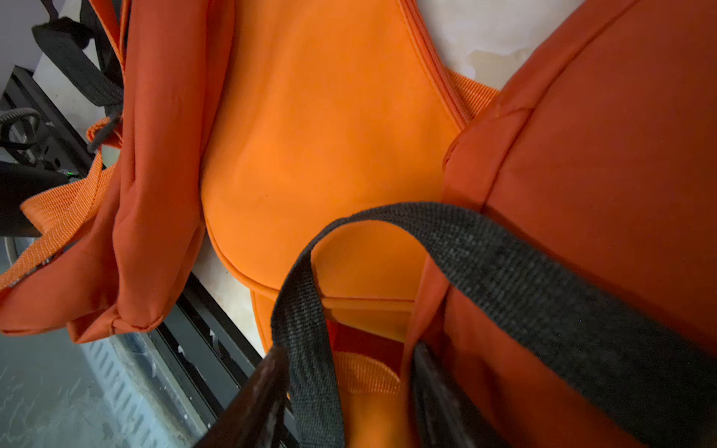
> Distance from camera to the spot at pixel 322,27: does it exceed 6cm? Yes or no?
Yes.
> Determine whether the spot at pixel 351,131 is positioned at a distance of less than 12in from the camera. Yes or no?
Yes.
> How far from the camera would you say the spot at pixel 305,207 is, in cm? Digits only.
13.1
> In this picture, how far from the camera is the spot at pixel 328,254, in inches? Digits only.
4.4
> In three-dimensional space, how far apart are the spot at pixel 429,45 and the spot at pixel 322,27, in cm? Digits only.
6.1
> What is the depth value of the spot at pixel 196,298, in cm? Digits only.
19.3
